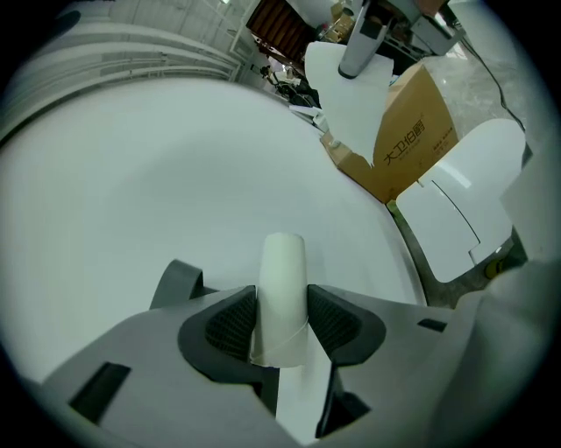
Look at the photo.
Pixel (208, 267) sits 15.2 cm from the camera.
The distance from the camera to pixel (337, 258) is 28.3 cm.
How much farther pixel (300, 193) is than pixel (224, 217) from the camera: 15.1 cm.
In the real scene, pixel (216, 284) and pixel (337, 258) are separated by 25.0 cm, point to point.
The direct distance between pixel (311, 180) and pixel (297, 157) works out to 14.5 cm.
The image puts pixel (216, 284) at a depth of 14.5 cm.
The image puts pixel (311, 180) at a depth of 44.7 cm.
